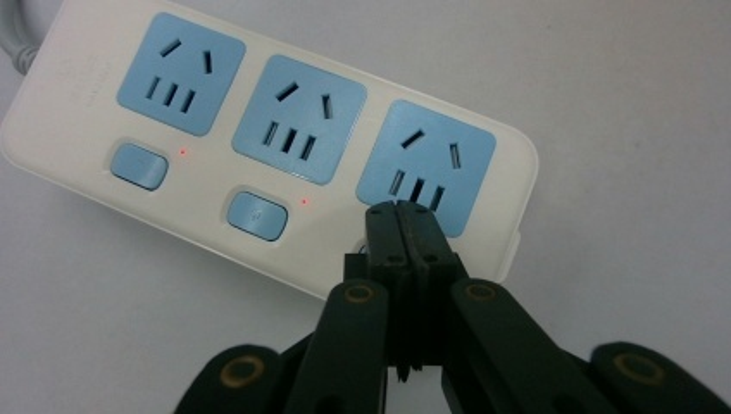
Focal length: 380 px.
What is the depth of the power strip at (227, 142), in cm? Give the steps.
True size ≈ 16.6 cm
Edges: (31, 70), (514, 247)
Size in pixels = √((514 - 31)² + (247 - 70)²) = 514 px
Depth = focal length · true size / size in pixels = 380 · 16.6 / 514 = 12.3 cm
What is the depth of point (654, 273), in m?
0.137
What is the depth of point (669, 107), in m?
0.144
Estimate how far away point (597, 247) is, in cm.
13.9
